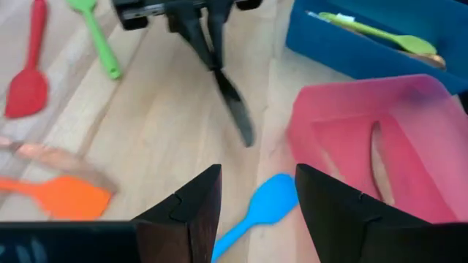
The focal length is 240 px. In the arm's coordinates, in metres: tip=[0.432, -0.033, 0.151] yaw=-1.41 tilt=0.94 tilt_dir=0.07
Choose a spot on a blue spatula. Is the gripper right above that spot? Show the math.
Blue spatula: pixel (264, 204)
Where the gripper would land: (228, 232)
Offset right in the image ~ 0.038 m
Offset up in the image ~ 0.027 m
Image right, in the arm's axes = (cos(yaw), sin(yaw)) = (cos(-1.41), sin(-1.41)) = (0.160, -0.987)
Image up, in the arm's axes = (-sin(yaw), cos(yaw)) = (0.987, 0.160)
Move = offset right * image right + offset up * image up = 0.038 * (0.160, -0.987) + 0.027 * (0.987, 0.160) = (0.033, -0.033) m
Target = tip + move = (0.432, -0.033) + (0.033, -0.033) = (0.465, -0.066) m
Distance to move = sqrt(0.033**2 + (-0.033)**2) = 0.047 m
Lined up (within 0.02 m)? 0.047 >= 0.02, so no
